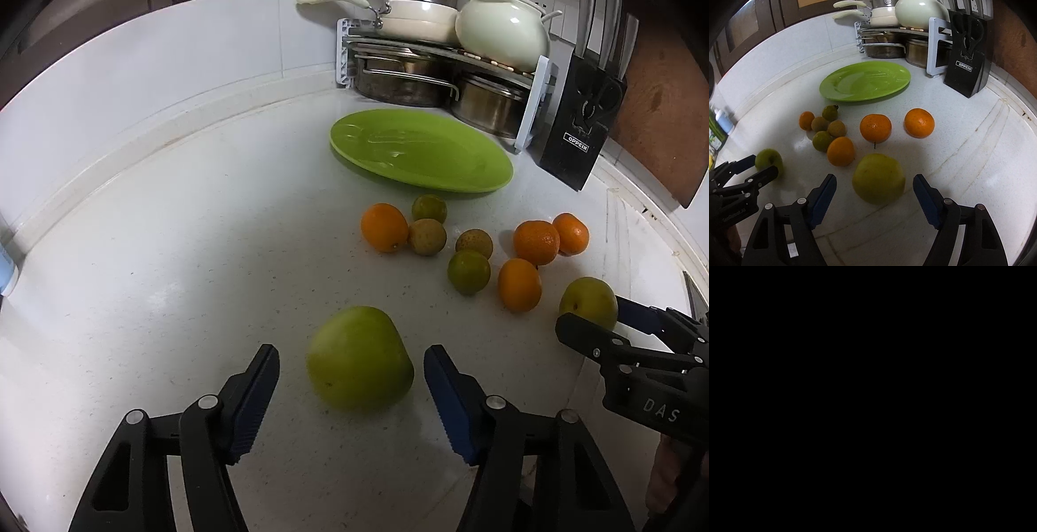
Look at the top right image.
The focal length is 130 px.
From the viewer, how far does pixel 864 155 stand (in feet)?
0.546

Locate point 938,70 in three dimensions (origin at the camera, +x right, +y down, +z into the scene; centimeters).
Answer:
(17.0, -18.8, 26.8)

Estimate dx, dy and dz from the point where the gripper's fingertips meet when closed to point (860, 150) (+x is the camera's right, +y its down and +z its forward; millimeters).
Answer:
(-20, -23, 42)

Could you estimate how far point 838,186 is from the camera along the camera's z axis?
143 mm

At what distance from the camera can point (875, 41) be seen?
344 millimetres

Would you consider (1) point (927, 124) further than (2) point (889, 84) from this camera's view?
No

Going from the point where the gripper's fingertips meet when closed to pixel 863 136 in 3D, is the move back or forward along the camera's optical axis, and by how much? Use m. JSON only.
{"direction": "forward", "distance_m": 0.034}

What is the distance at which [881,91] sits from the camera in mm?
230

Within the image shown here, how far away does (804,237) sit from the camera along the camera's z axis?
4.1cm

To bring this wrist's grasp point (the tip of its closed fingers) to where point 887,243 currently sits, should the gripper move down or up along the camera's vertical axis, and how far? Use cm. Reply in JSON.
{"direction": "down", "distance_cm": 6.9}

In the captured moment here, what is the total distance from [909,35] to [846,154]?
0.465m

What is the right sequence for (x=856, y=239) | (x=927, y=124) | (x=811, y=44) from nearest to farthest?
(x=856, y=239), (x=927, y=124), (x=811, y=44)

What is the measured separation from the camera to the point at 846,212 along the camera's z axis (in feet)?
0.403

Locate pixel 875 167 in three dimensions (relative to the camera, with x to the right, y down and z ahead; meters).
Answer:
(0.001, 0.022, 0.105)

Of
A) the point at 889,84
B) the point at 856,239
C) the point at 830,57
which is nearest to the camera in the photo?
the point at 856,239

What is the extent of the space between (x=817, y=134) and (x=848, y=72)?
0.246 meters

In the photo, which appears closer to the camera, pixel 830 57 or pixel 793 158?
pixel 793 158

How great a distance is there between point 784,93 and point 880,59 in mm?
375

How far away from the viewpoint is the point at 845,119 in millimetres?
213

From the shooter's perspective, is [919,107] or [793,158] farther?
[919,107]

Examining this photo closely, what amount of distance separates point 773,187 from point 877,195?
172mm

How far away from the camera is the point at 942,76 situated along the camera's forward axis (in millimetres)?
292

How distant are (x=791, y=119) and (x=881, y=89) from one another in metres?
0.209

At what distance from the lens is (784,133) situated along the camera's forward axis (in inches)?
8.40

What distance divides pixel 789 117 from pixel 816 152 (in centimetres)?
14.9

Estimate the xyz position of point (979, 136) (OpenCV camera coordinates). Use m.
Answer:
(0.179, -0.008, 0.162)

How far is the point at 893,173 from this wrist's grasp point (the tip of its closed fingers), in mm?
32
